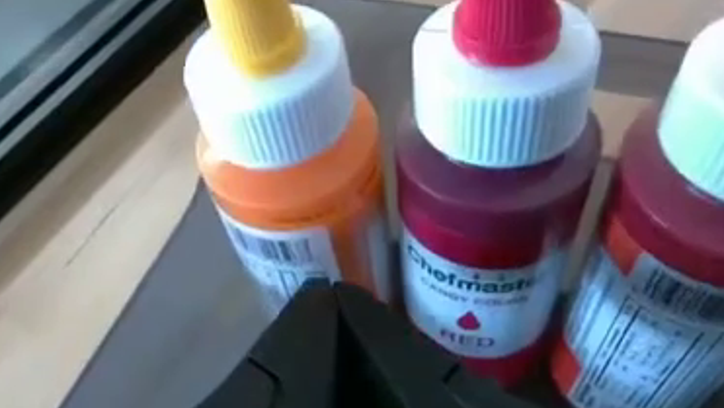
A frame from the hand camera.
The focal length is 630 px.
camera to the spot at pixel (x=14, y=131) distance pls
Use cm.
21.7 cm, roughly.

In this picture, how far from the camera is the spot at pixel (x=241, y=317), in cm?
About 18.3 cm.

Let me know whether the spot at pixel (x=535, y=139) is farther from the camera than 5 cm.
Yes

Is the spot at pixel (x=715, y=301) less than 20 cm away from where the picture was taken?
Yes

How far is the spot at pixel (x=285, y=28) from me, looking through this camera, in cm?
About 9.8 cm.

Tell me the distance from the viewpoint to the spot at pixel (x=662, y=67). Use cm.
The spot at pixel (x=662, y=67) sits about 22.5 cm away.

